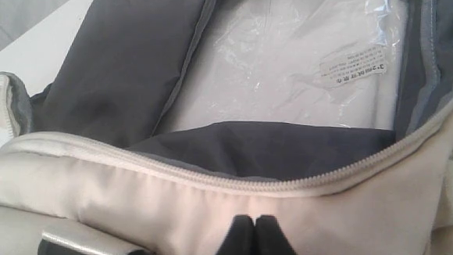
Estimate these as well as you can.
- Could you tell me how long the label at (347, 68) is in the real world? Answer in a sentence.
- Lengthwise, the label at (347, 68) comes in at around 4.9cm.
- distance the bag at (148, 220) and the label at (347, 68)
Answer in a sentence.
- The distance from the bag at (148, 220) to the label at (347, 68) is 21.2cm.
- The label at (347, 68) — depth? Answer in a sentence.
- From the lens, the label at (347, 68) is about 30.3cm away.
